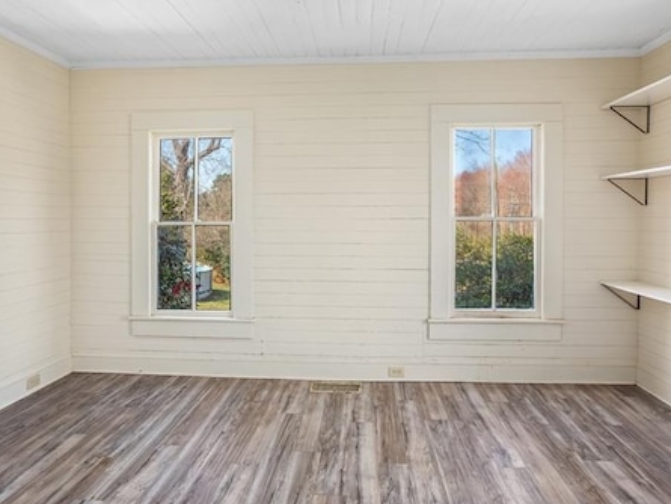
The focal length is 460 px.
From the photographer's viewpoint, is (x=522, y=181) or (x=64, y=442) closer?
(x=64, y=442)

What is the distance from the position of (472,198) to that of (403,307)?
1109mm

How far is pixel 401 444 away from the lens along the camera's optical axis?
2.88 meters

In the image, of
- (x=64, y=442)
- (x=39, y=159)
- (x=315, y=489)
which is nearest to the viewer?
(x=315, y=489)

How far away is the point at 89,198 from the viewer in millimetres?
4021

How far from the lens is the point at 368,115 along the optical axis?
151 inches

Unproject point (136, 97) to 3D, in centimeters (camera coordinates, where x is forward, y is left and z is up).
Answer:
(395, 177, 137)

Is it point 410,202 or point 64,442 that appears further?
point 410,202

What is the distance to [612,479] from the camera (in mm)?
2515

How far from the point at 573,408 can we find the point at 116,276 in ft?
12.6

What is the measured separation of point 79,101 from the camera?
156 inches

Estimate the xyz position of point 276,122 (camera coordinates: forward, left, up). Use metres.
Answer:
(3.89, 0.51, 1.12)

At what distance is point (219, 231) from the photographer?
13.3ft

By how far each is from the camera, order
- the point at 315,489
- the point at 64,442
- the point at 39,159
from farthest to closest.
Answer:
the point at 39,159 > the point at 64,442 > the point at 315,489

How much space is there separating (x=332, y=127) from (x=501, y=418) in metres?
2.59

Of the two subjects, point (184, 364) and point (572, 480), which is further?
point (184, 364)

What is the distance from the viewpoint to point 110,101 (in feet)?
13.0

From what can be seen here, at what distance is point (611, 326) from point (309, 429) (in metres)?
2.64

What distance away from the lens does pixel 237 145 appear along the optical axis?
3890 millimetres

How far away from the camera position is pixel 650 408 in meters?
3.40

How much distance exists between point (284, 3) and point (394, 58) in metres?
1.25

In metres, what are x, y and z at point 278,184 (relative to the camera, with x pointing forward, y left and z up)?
(3.91, 0.50, 0.59)

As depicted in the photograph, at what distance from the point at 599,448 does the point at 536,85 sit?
8.97ft
